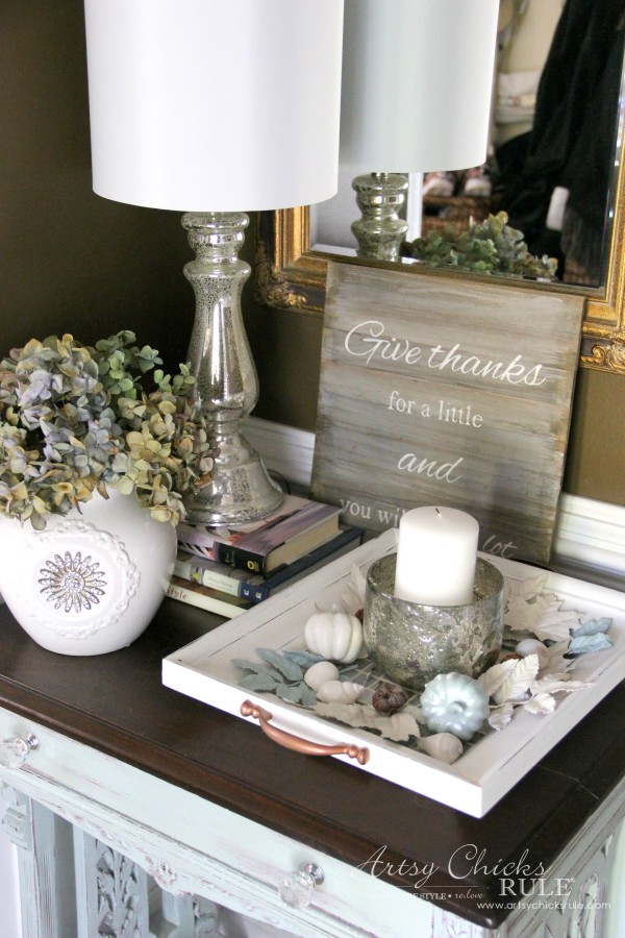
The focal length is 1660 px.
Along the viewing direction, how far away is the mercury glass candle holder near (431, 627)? 5.3 ft
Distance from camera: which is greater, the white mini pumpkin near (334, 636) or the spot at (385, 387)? the spot at (385, 387)
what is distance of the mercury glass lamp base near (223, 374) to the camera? 6.1 ft
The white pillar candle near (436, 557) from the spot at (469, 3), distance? 2.0 ft
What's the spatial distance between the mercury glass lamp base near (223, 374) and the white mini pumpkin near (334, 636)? 1.2 ft
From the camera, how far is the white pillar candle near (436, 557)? 5.2 ft
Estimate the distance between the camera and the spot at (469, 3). 5.8 ft
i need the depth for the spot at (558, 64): 5.8 ft
